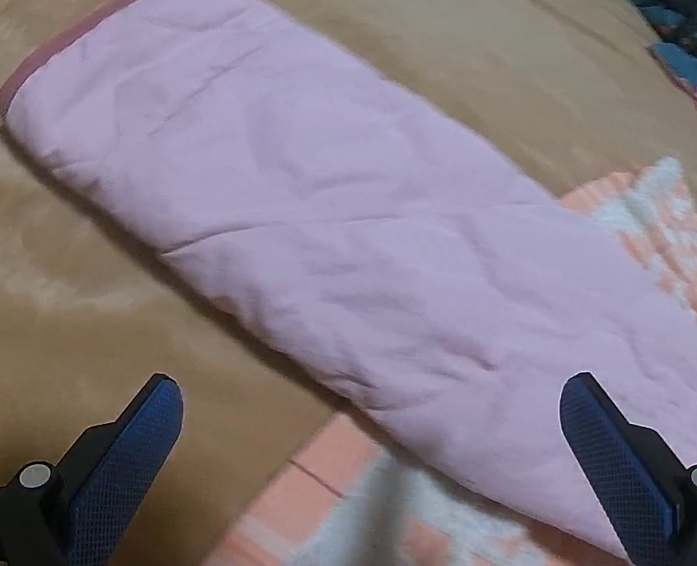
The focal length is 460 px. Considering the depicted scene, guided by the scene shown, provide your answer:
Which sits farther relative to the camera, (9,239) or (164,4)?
(164,4)

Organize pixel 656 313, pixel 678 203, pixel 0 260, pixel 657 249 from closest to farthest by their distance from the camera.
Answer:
pixel 0 260
pixel 656 313
pixel 657 249
pixel 678 203

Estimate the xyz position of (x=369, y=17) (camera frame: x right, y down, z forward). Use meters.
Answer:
(0.014, -0.184, 0.283)

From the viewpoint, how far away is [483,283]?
0.18 metres

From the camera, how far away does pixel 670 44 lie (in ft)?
2.01

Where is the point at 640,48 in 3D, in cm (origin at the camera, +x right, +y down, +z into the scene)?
(48.0, -38.0, 57.5)

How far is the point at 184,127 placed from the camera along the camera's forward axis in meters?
0.16

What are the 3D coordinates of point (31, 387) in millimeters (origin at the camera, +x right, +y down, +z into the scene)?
(-110, 38, 129)

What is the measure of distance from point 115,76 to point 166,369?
0.12 m

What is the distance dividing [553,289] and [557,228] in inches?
1.71

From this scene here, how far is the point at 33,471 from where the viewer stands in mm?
66

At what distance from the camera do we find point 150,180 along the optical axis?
14.8 cm

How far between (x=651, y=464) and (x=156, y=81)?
0.20 metres

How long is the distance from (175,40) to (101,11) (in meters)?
0.04

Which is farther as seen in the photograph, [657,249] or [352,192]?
[657,249]

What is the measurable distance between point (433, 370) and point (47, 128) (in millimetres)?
170

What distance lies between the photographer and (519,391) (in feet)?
0.54

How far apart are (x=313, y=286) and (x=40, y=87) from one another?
5.43 inches

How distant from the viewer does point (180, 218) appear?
0.15m

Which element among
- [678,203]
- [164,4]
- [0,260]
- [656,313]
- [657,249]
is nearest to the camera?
[0,260]

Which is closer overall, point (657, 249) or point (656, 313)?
point (656, 313)

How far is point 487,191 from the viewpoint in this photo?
20.9cm

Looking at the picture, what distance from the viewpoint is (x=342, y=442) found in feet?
0.53
